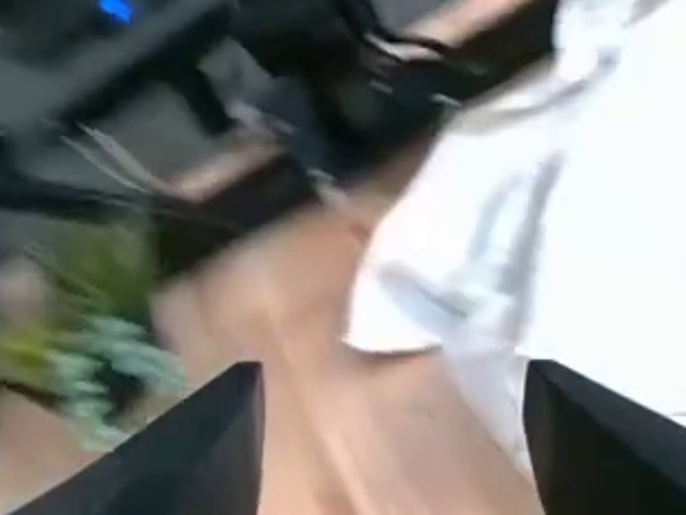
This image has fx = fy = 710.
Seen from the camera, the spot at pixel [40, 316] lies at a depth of 0.418 m.
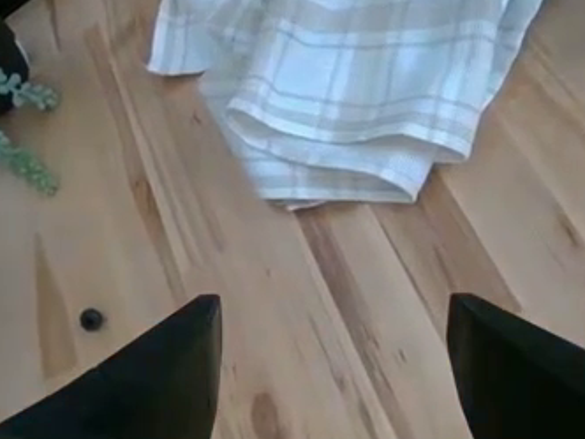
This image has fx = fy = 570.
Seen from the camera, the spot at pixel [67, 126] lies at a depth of 0.463 m.
